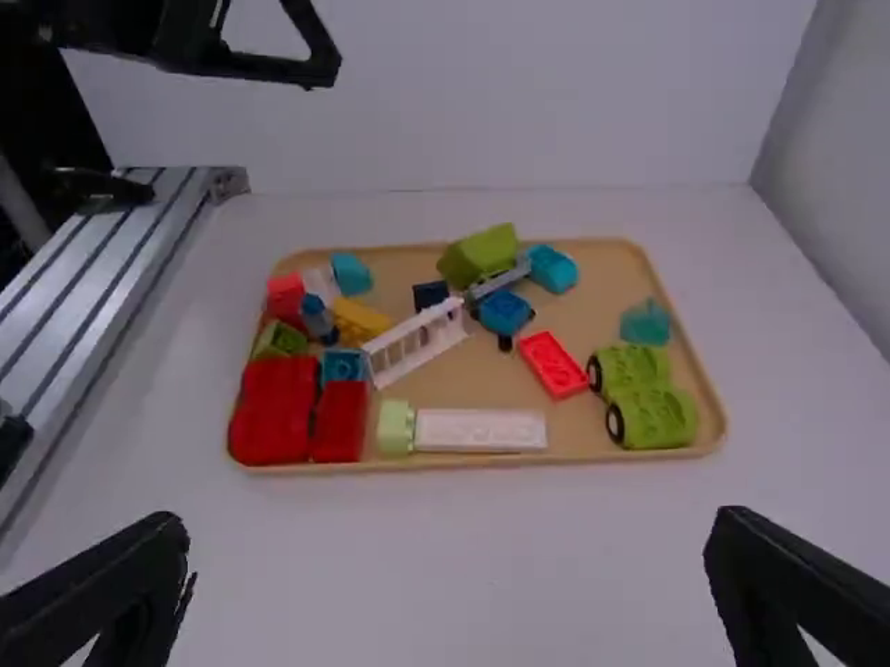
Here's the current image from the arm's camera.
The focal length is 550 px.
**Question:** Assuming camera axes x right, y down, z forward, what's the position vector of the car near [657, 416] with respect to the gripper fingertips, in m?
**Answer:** (0.154, 0.021, 0.305)

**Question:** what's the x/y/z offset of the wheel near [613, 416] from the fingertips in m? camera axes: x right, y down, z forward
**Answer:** (0.124, 0.022, 0.312)

